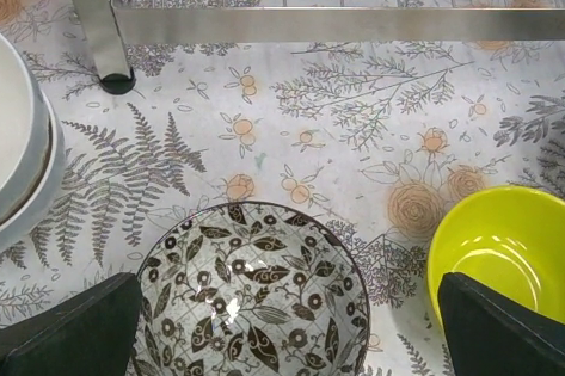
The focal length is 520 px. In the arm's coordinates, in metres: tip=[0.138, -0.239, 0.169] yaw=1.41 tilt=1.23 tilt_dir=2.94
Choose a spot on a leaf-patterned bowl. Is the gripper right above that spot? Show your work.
Leaf-patterned bowl: at (253, 326)
Where the gripper would land: (258, 338)
Offset right in the picture ≈ -0.002 m
Offset up in the picture ≈ 0.007 m
Picture right, in the arm's axes = (cos(yaw), sin(yaw)) = (cos(1.41), sin(1.41)) = (0.160, 0.987)
Picture up, in the arm's axes = (-sin(yaw), cos(yaw)) = (-0.987, 0.160)
Move = offset right × picture right + offset up × picture up = -0.002 × (0.160, 0.987) + 0.007 × (-0.987, 0.160) = (-0.007, -0.001) m
New position = tip + move = (0.138, -0.239) + (-0.007, -0.001) = (0.131, -0.240) m
Length of the move = √((-0.007)² + (-0.001)²) = 0.007 m
Lined up (within 0.02 m)? 0.007 < 0.02, so yes
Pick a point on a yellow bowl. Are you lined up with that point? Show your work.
Yellow bowl: at (514, 238)
Where the gripper would land: (258, 338)
Offset right in the picture ≈ 0.157 m
Offset up in the picture ≈ 0.063 m
Picture right, in the arm's axes = (cos(yaw), sin(yaw)) = (cos(1.41), sin(1.41)) = (0.160, 0.987)
Picture up, in the arm's axes = (-sin(yaw), cos(yaw)) = (-0.987, 0.160)
Move = offset right × picture right + offset up × picture up = 0.157 × (0.160, 0.987) + 0.063 × (-0.987, 0.160) = (-0.037, 0.165) m
New position = tip + move = (0.138, -0.239) + (-0.037, 0.165) = (0.101, -0.074) m
Length of the move = √((-0.037)² + 0.165²) = 0.169 m
Lined up (within 0.02 m)? 0.169 ≥ 0.02, so no
